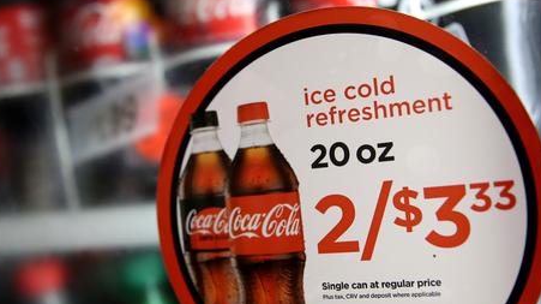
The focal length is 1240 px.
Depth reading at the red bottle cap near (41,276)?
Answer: 0.773 meters
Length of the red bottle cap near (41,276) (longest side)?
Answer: 0.033 meters
